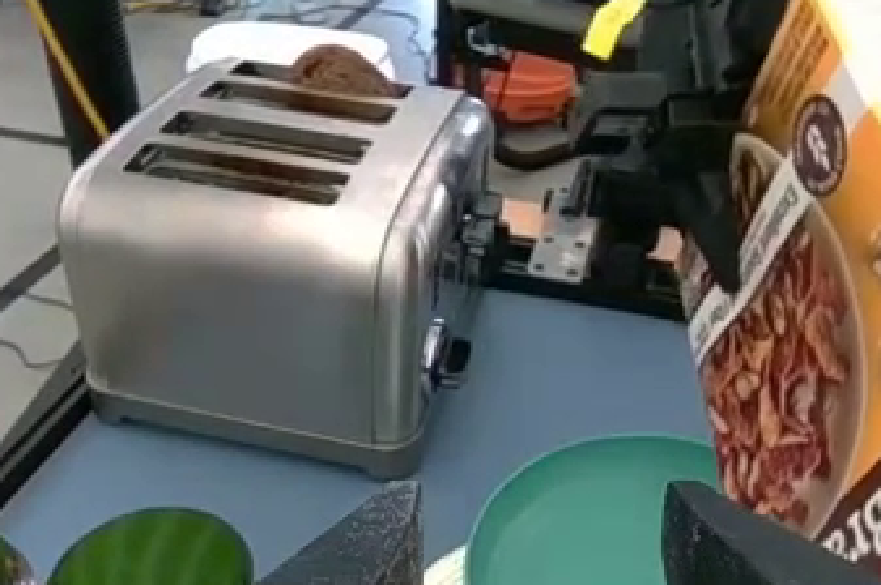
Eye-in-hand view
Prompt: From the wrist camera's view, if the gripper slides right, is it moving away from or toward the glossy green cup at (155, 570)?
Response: Away from

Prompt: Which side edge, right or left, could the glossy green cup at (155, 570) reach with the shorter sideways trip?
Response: Left

